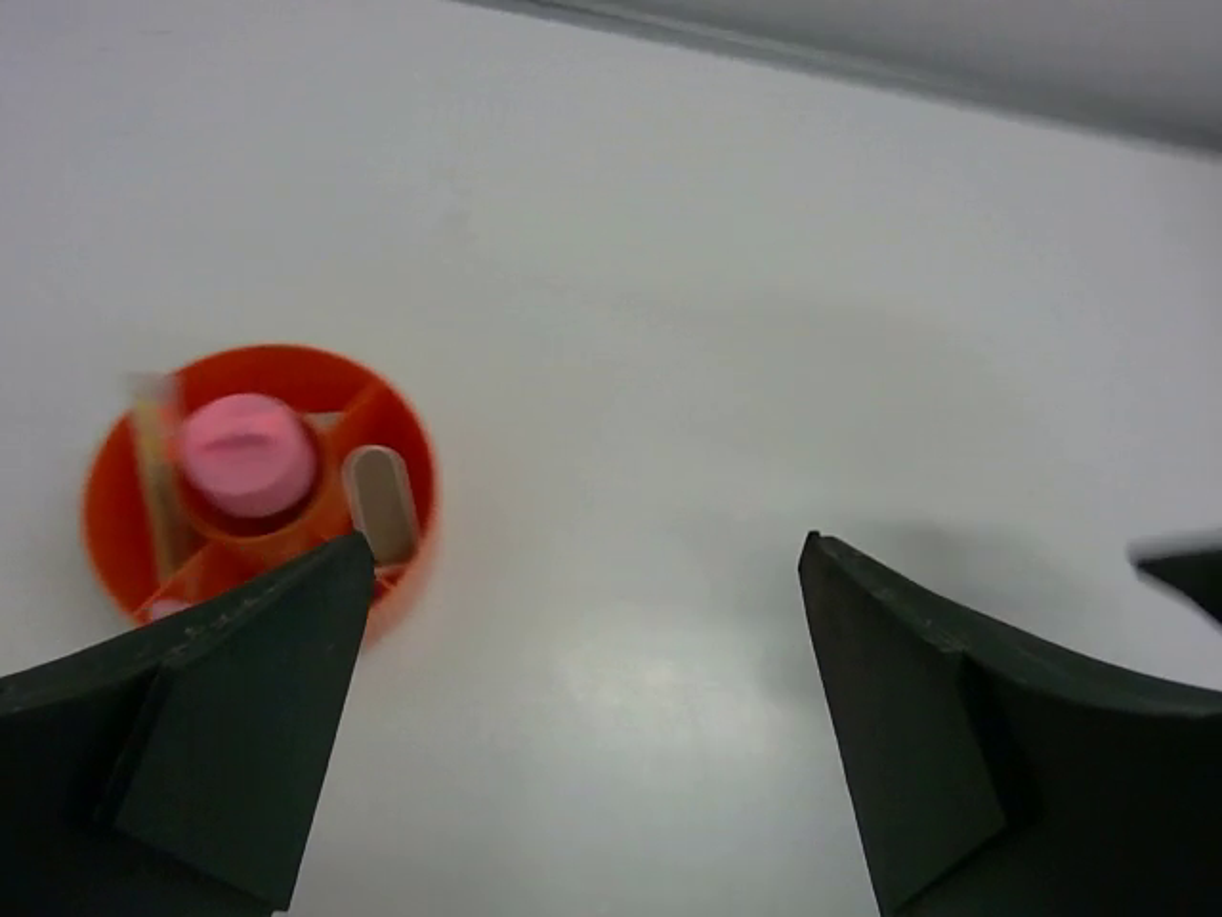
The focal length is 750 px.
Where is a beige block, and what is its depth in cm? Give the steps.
Location: (384, 501)
Endpoints: (366, 445), (396, 565)
Size in the image = √((396 - 366)² + (565 - 445)²) = 124 px
True size ≈ 6.3 cm
Depth = focal length · true size / size in the image = 750 · 6.3 / 124 = 38.1 cm
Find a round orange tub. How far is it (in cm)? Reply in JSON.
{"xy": [405, 446], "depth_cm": 39.1}
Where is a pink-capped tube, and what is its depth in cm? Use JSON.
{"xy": [245, 453], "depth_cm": 30.1}
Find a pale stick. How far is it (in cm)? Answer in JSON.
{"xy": [155, 469], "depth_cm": 34.1}
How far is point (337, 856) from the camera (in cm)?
36.3
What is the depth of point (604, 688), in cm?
41.9
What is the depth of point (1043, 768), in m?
0.067
